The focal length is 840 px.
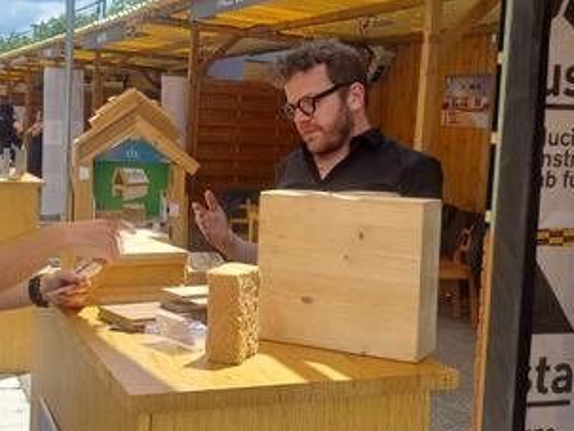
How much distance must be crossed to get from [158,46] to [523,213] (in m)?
10.8

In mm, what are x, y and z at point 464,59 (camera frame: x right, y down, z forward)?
(2163, -1920, 10470)

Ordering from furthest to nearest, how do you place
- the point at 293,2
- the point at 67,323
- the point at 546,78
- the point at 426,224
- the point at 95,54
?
the point at 95,54 > the point at 293,2 > the point at 546,78 > the point at 67,323 > the point at 426,224

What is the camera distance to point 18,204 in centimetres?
565

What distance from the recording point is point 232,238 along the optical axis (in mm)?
2620

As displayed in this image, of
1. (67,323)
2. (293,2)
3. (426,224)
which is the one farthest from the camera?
(293,2)

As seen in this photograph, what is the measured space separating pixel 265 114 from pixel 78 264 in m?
11.5

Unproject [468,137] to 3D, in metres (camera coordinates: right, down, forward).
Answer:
(2.21, -0.96, 10.48)

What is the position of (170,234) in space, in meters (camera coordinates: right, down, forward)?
(-0.34, 0.06, 2.43)

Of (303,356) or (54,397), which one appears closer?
(303,356)

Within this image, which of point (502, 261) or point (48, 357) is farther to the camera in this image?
point (502, 261)

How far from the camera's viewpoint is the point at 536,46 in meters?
3.42

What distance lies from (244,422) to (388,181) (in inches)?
57.6

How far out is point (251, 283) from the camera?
156 cm

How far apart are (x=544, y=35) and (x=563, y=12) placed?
128 millimetres

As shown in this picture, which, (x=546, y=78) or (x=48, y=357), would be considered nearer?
(x=48, y=357)

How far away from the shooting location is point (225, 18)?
33.4 feet

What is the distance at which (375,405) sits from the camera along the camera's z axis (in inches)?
60.5

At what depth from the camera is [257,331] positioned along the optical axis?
5.28 ft

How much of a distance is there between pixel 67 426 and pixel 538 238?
7.36ft

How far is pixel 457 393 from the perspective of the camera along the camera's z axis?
617 centimetres

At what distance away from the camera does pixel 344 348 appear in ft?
5.30

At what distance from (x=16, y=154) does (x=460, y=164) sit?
244 inches
